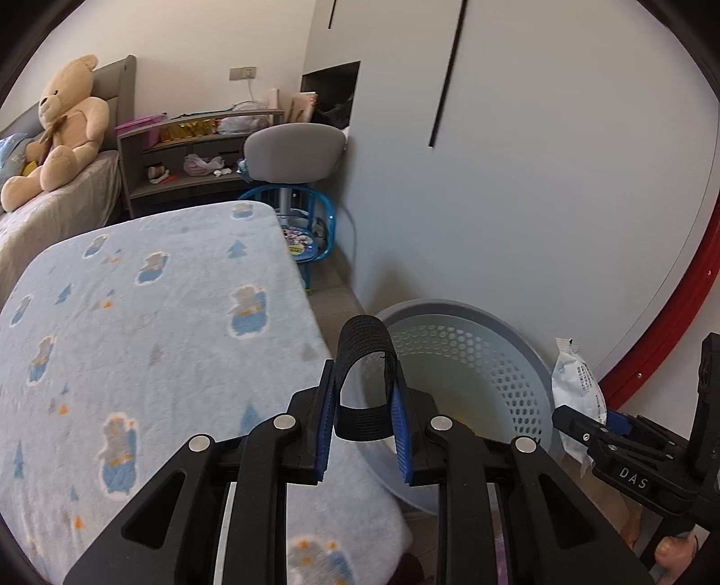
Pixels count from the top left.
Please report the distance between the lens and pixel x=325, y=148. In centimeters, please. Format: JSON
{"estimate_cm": 84.1}
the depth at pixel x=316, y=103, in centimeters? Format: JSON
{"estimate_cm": 123.6}
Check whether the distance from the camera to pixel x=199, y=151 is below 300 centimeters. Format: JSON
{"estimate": true}
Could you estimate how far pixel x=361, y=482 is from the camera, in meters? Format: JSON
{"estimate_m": 0.196}
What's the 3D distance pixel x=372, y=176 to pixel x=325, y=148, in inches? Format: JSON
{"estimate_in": 8.8}
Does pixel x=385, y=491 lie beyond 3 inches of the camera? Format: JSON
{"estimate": true}
